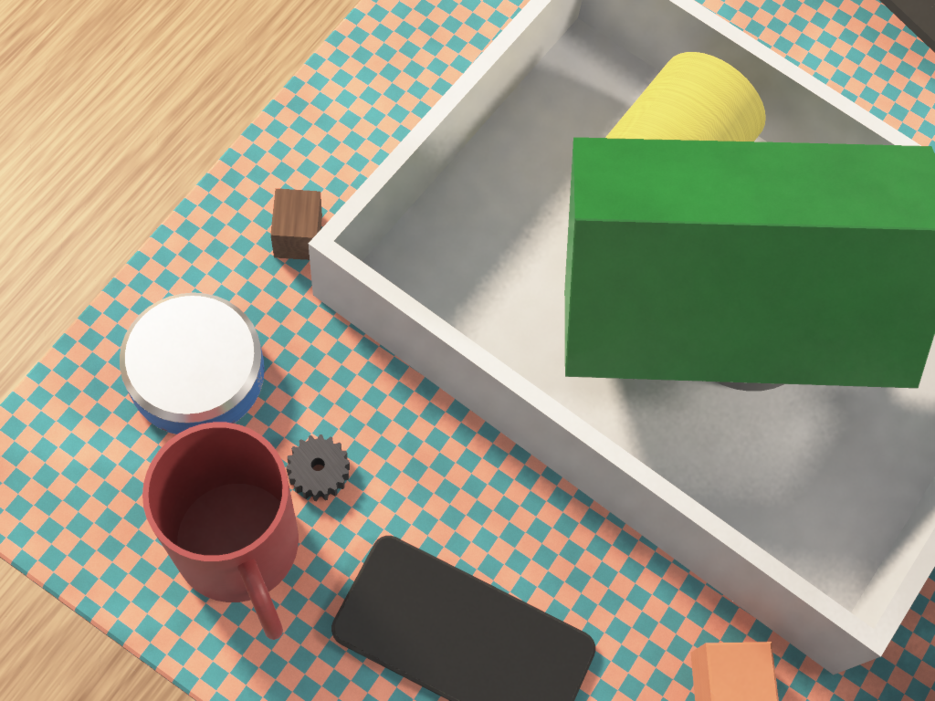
(1) Tell me how far into the scene the can seen at (192, 362) sits, measured from the camera. In metres, please. Round it. Reply in plain English.
Solution: It's about 0.76 m away.
(2) How far away does the gear seen at (313, 457) sit from the point where this was shot? In metres, please. Round it. Reply in plain English.
Solution: Estimated at 0.77 m.
(3) please estimate depth for pixel (432, 578)
In metres, please. Round it. Reply in plain English.
Solution: The depth is 0.75 m.
(4) Checking: how far is the block seen at (295, 222) from my camera right now? In metres, please. Round it. Reply in plain English.
Solution: Approximately 0.80 m.
(5) Is the phone seen at (457, 631) nearer to the point the photo was taken from than pixel (15, 640)? (Y/N)
Solution: Y.
(6) How far does pixel (279, 366) lie from the point of view of this shot? In metres, please. Round it. Reply in plain English.
Solution: 0.80 m, roughly.
(7) Find out if pixel (866, 244) is farther than 0.5 m from the camera
(Y/N)
Solution: Y.
(8) Along the viewing direction, how far away is pixel (483, 380)? In metres, please. Round it. Reply in plain English.
Solution: Roughly 0.74 m.
